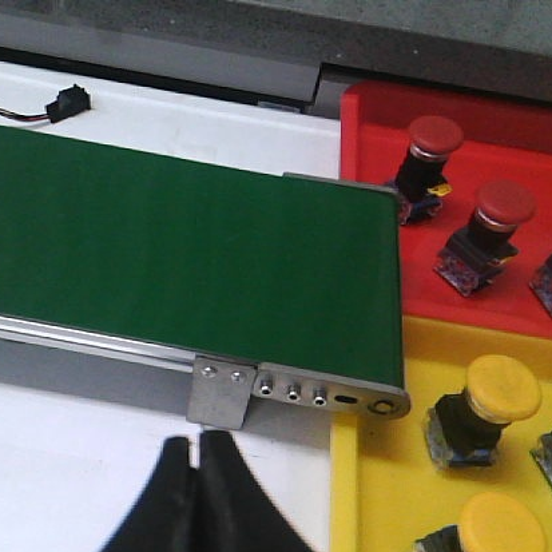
Question: Align with the yellow button near (500, 535): left or right? Answer in a sentence.
Answer: For the yellow button near (500, 535), it's right.

Question: For the TCP to reach the red button near (435, 134), what translation is needed in the TCP frame? Reply in plain English.
Answer: To get to the red button near (435, 134): 16.3 cm to the right, 2.1 cm up and 37.6 cm forward.

Question: If I'm looking through this camera, how far away is the yellow button near (500, 535)? Answer in a sentence.
Answer: The yellow button near (500, 535) sits about 28.8 cm away.

Question: In the wrist camera's image, what's the vertical gap between the yellow button near (500, 535) and the gripper's pointing direction? Tell me briefly.
Answer: Estimate: 12.3 cm down.

